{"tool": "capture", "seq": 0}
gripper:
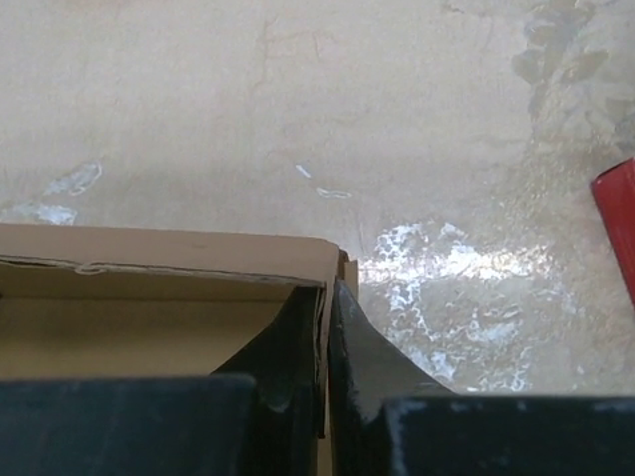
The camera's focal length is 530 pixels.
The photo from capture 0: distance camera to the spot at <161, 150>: 27.1 cm
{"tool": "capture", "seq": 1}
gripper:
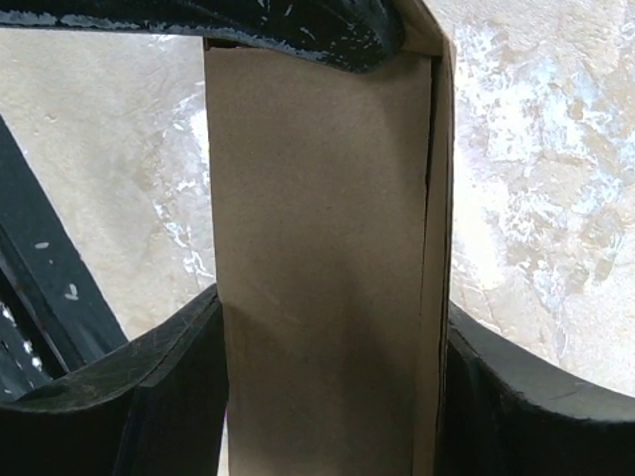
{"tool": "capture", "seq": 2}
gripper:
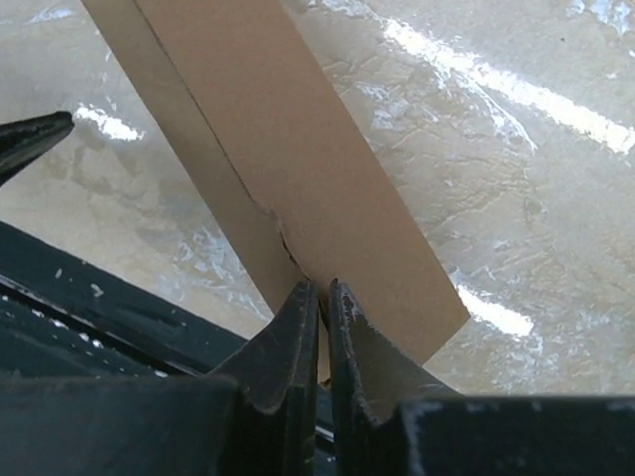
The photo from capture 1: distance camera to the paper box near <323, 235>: 11.1 cm
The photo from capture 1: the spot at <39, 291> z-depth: 23.6 cm
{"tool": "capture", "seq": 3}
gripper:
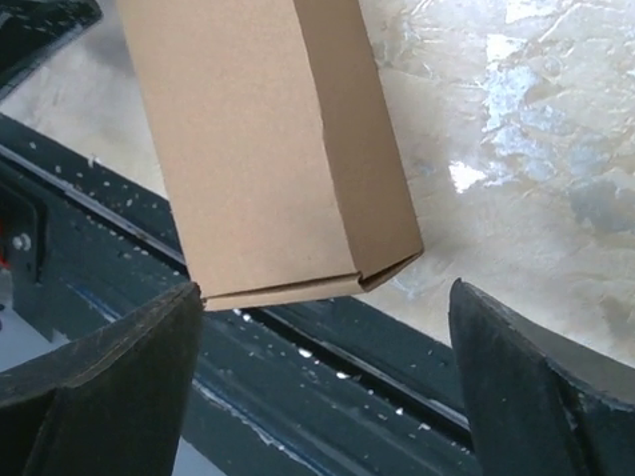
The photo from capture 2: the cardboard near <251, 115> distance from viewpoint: 15.8 cm
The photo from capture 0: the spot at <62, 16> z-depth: 28.9 cm
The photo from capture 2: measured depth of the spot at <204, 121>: 17.2 cm
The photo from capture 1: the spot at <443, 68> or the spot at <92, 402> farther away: the spot at <443, 68>
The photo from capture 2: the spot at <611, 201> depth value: 25.1 cm
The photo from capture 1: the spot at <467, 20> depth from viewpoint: 19.7 cm
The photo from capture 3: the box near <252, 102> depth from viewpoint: 20.0 cm
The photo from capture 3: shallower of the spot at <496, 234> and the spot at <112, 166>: the spot at <496, 234>
